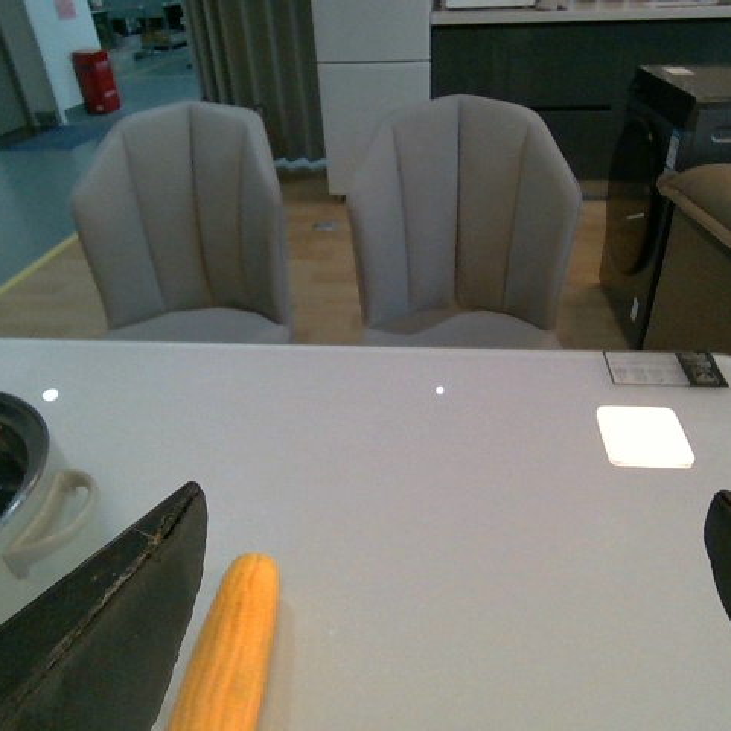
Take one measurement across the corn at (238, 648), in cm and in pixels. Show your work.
True size ≈ 4.9 cm
Opposite edges: (198, 637), (270, 658)
Size in the image = √((270 − 198)² + (658 − 637)²) = 75 px
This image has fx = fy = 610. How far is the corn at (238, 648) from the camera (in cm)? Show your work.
Depth = focal length × true size / size in the image = 610 × 4.9 / 75 = 39.9 cm
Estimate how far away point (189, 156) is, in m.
1.226
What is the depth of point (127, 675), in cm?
7.7
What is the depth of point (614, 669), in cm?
42.9
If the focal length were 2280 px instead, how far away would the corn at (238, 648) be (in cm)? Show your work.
Depth = focal length × true size / size in the image = 2280 × 4.9 / 75 = 149.0 cm
